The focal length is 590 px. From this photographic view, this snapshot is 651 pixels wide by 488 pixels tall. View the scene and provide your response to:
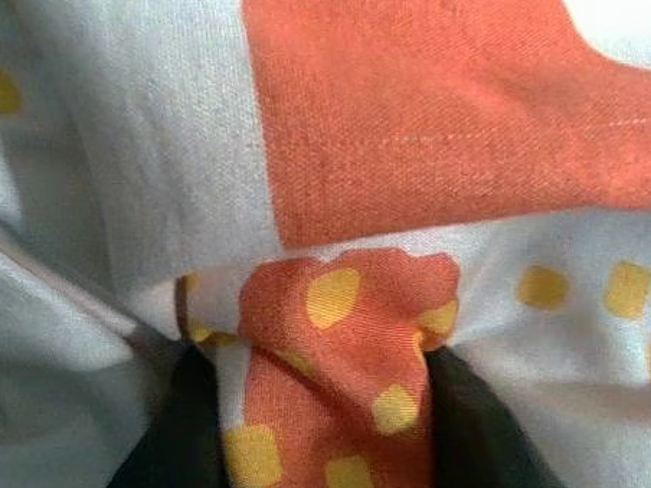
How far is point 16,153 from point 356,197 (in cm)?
4.5

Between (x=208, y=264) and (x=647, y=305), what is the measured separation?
0.231 feet

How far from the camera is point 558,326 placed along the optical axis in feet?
0.310

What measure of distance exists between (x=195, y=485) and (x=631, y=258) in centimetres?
7.3

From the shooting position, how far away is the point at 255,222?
70mm

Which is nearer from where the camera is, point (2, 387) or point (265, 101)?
point (265, 101)

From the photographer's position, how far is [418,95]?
71 mm

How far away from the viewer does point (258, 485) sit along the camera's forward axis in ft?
0.247

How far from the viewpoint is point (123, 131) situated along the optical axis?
6.7cm

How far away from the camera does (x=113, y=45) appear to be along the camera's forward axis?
2.51 inches

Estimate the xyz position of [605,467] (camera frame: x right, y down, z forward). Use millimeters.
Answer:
(40, 32, 86)

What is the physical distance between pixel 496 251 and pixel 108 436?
64 millimetres

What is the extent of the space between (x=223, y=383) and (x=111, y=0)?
4.8cm

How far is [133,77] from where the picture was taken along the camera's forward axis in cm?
6.4

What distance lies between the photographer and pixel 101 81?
0.065 m

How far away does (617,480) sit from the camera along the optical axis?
8.4 centimetres

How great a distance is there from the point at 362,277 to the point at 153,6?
0.041 meters

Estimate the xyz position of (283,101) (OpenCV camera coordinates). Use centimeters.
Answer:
(-0.5, -1.6, 6.5)

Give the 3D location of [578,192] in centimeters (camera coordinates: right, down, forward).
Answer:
(3.3, -0.7, 8.0)
